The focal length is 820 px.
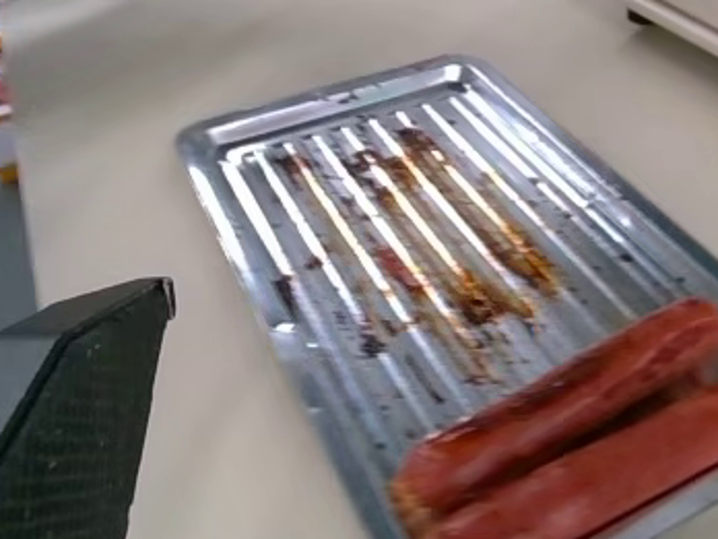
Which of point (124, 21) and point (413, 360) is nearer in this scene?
point (413, 360)

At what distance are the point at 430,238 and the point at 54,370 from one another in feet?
0.765

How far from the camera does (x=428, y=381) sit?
0.250m

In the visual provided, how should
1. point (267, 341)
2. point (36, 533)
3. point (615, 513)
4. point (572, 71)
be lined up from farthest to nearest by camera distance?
point (572, 71) → point (267, 341) → point (615, 513) → point (36, 533)

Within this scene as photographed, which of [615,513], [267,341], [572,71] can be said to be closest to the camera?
[615,513]

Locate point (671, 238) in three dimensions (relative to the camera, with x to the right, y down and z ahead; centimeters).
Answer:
(11.3, -1.1, 28.4)

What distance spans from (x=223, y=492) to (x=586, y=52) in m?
0.286

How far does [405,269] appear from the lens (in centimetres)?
28.9

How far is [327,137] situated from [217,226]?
6.9 cm

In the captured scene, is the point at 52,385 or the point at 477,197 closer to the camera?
the point at 52,385

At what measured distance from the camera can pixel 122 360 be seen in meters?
0.089

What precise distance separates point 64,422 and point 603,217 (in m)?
0.252

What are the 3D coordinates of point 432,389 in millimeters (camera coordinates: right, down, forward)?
(23, 36, 247)

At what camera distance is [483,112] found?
0.357 meters

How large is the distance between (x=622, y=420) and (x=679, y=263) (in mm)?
82

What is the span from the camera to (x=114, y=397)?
86mm

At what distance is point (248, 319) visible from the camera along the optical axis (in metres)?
0.293

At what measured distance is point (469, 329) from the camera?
0.265 meters

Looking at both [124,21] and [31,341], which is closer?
[31,341]

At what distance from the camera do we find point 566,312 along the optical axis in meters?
0.265

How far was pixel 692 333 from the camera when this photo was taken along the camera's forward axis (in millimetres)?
221

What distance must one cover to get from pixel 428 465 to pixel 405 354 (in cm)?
5.8

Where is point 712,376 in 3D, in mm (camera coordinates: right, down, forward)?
(100, 30, 223)
